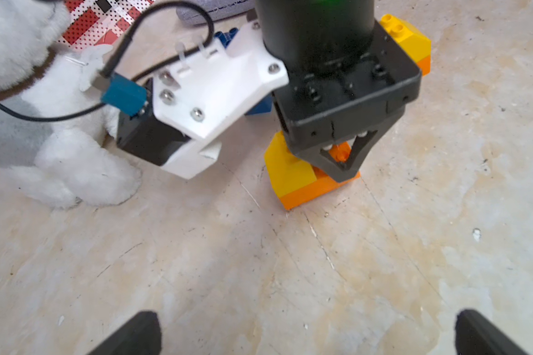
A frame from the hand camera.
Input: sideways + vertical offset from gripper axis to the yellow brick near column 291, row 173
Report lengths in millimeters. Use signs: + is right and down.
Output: (-9, 27)
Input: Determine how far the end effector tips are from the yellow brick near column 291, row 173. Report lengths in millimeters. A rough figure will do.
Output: 134
